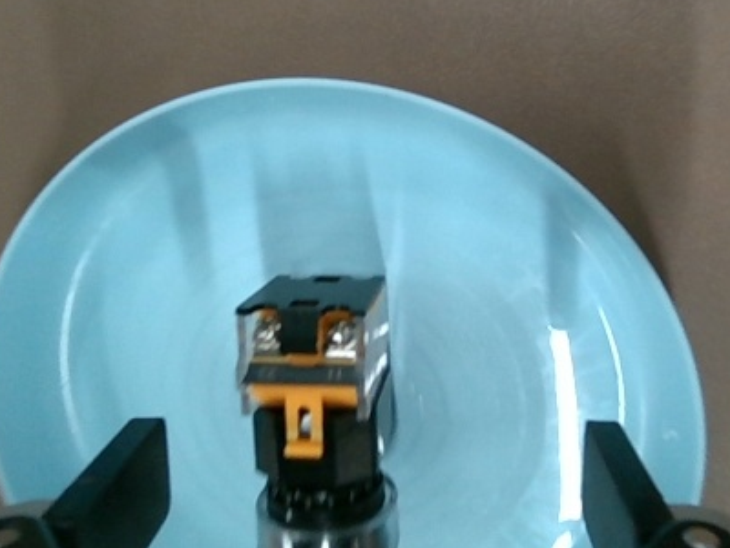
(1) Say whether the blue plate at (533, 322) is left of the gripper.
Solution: No.
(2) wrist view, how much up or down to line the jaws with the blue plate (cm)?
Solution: Up: 2.8 cm.
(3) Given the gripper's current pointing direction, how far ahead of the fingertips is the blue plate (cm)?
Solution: 1.9 cm.
